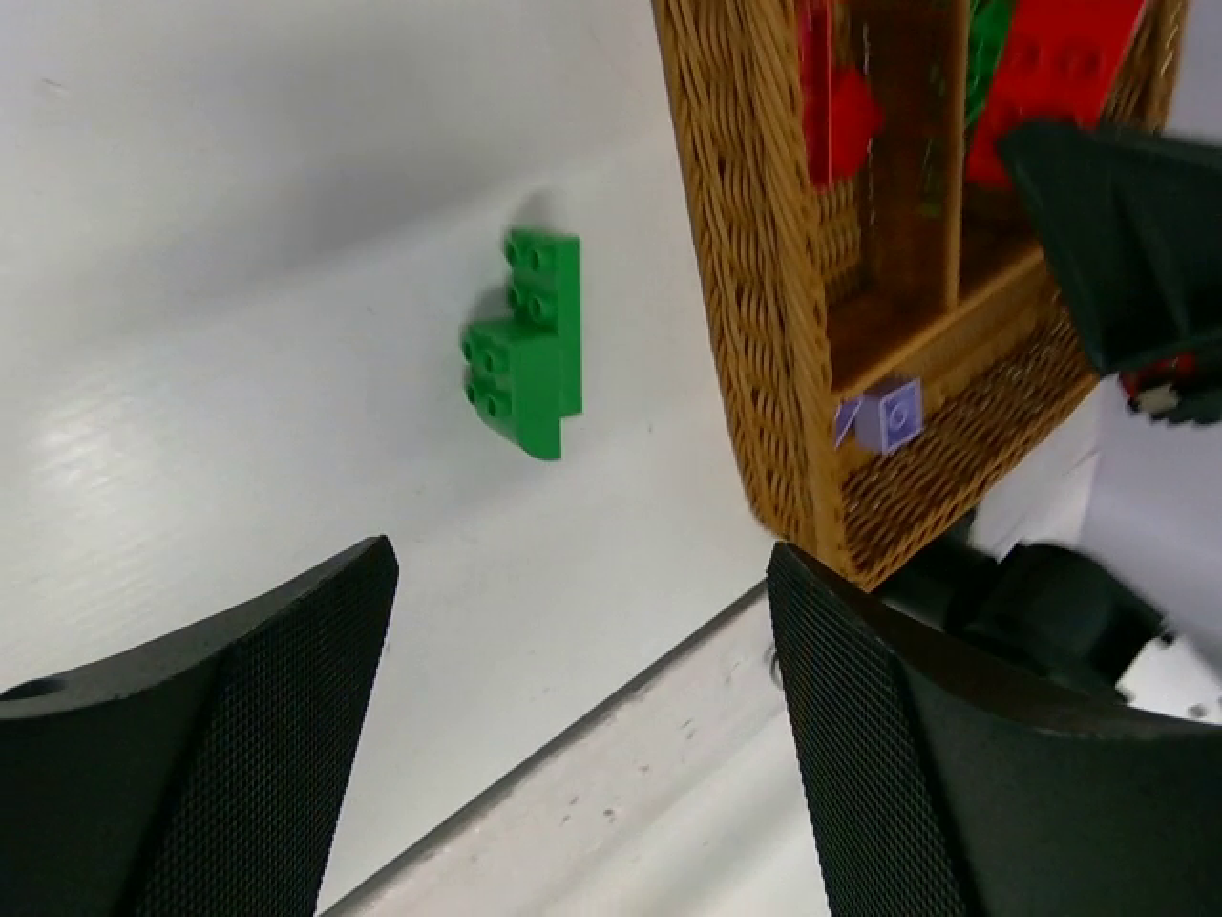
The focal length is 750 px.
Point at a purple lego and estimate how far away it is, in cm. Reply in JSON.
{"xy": [888, 425], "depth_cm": 39.7}
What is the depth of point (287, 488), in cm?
25.0
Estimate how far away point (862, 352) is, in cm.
33.4
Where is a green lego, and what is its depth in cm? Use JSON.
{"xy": [510, 358], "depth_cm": 24.8}
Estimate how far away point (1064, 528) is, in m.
0.690
